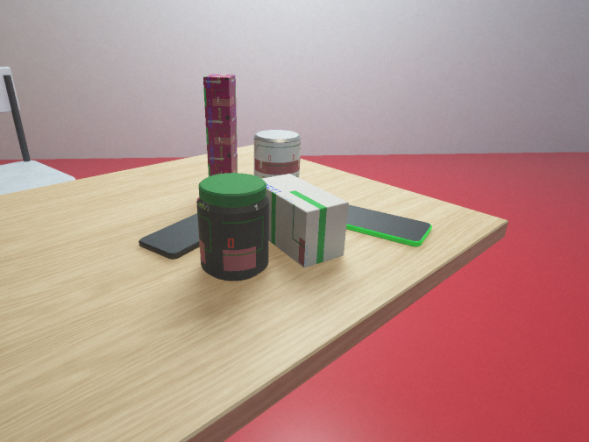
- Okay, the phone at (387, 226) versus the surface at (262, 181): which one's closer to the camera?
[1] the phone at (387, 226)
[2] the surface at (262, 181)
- [2] the surface at (262, 181)
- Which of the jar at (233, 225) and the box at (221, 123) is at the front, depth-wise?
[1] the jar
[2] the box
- [1] the jar
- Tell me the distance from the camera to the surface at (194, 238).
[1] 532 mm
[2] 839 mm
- [1] 532 mm
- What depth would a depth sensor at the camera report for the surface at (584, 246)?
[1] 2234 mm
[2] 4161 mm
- [1] 2234 mm
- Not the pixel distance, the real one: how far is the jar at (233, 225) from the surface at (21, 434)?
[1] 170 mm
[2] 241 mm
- [2] 241 mm
